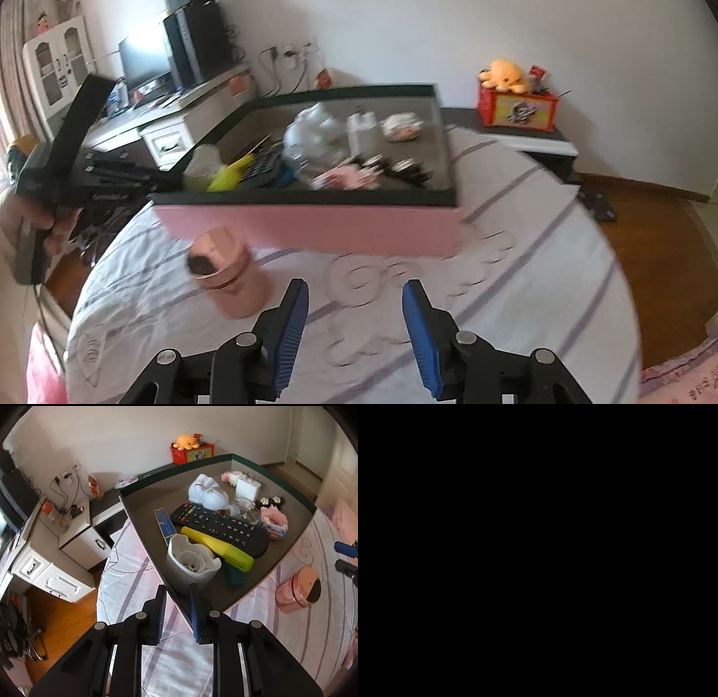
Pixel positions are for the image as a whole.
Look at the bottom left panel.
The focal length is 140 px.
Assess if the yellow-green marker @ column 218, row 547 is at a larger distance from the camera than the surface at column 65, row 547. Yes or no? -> No.
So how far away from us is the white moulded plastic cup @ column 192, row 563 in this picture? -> 130 mm.
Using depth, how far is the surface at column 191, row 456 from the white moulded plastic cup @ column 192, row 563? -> 1088 mm.
